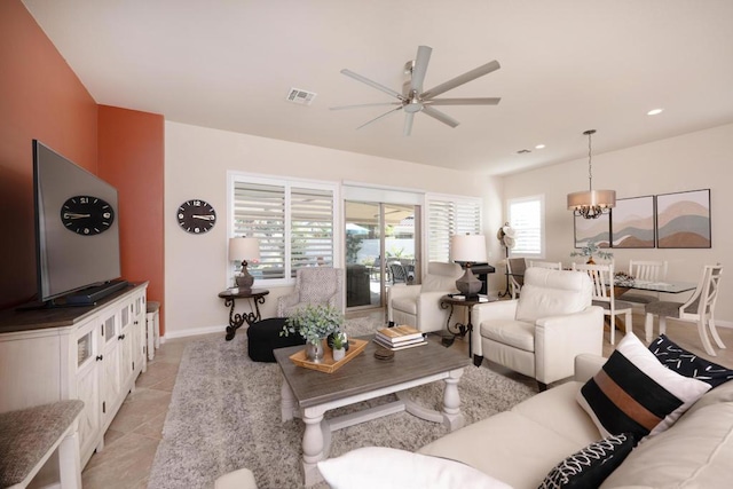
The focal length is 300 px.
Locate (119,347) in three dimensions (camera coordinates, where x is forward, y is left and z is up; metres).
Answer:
(2.19, 1.81, -0.75)

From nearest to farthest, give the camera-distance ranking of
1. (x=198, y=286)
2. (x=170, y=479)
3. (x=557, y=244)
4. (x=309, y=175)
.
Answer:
(x=170, y=479)
(x=198, y=286)
(x=309, y=175)
(x=557, y=244)

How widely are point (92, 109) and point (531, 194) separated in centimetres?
733

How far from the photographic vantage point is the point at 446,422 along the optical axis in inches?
76.4

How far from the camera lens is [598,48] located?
8.09 feet

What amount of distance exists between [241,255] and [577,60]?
4075 millimetres

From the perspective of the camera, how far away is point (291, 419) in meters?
2.07

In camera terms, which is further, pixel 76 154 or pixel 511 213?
pixel 511 213

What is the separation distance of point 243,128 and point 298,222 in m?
1.52

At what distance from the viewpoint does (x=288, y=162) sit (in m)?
4.64

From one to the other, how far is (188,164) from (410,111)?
314 cm

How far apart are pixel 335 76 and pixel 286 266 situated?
110 inches

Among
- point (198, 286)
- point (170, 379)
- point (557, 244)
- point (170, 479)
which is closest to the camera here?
point (170, 479)

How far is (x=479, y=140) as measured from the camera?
4.64 m

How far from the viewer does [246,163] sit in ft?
14.3

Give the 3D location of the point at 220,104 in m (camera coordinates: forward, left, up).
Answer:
(3.44, 1.68, 1.60)

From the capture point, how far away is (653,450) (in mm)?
627

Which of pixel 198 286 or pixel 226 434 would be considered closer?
pixel 226 434

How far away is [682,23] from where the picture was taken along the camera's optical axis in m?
2.21

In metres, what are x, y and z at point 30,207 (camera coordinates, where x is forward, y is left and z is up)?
(2.15, 2.41, 0.26)

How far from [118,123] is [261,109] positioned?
5.54ft

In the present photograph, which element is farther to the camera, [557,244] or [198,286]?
[557,244]

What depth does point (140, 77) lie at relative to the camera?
2.88 meters
